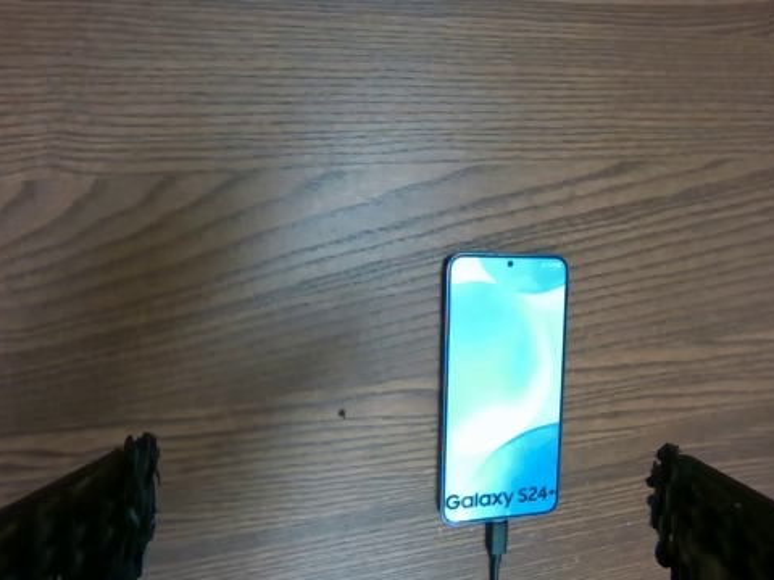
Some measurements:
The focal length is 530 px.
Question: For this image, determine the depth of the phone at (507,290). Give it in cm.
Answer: approximately 30.2 centimeters

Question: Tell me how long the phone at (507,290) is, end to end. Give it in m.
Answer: approximately 0.156 meters

